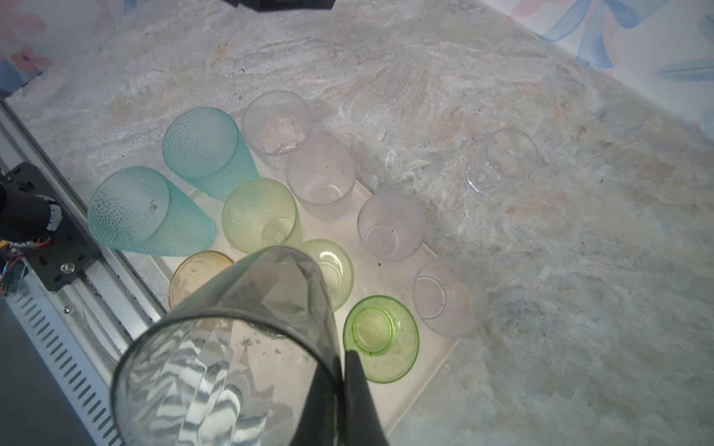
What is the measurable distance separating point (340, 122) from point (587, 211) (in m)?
0.379

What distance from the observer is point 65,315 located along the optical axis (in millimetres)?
326

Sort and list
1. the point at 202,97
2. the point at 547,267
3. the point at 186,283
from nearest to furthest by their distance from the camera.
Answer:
the point at 186,283, the point at 547,267, the point at 202,97

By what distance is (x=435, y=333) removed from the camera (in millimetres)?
313

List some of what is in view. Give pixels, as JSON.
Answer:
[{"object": "grey glass", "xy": [231, 339]}]

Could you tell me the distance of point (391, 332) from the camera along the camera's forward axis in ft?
1.023

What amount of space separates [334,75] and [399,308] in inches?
14.46

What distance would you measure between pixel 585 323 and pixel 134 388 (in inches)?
17.81

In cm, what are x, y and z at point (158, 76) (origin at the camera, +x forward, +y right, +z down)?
(43.4, -31.0, -23.8)

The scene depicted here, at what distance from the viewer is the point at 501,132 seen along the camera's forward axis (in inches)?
15.46

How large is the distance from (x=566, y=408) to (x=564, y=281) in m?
0.140

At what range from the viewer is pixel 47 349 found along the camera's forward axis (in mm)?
316

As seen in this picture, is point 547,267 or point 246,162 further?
point 547,267

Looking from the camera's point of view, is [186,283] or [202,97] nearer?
[186,283]

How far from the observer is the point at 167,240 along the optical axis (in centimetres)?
25.7

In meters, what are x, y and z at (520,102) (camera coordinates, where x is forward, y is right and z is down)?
(0.407, 0.295, -0.183)

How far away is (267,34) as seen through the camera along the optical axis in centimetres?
45.4

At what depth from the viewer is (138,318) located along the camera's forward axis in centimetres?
32.7
